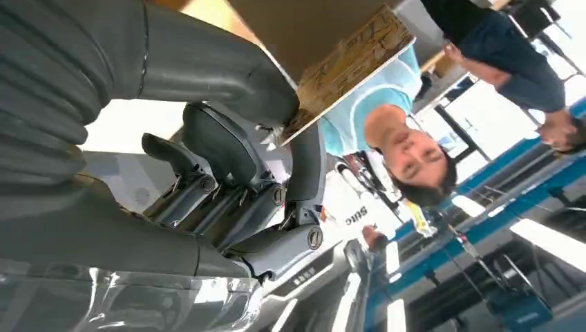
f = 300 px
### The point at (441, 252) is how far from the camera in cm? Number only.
402

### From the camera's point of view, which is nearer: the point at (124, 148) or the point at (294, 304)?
point at (124, 148)

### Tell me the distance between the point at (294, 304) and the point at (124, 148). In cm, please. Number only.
711

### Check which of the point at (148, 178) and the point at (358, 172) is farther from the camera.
point at (358, 172)

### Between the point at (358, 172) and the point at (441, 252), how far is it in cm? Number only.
259

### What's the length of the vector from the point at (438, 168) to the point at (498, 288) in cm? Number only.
155

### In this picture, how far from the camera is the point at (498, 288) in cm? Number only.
179

